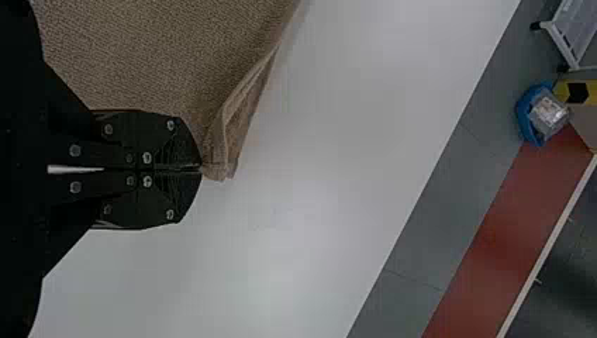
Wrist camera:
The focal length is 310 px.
### Judging from the image, how far is the spot at x=462, y=273 from the towel located at x=176, y=57? Roughly is fine.
2.1 meters.

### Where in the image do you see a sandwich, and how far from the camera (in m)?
No sandwich in view.

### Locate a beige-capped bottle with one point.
Not found.

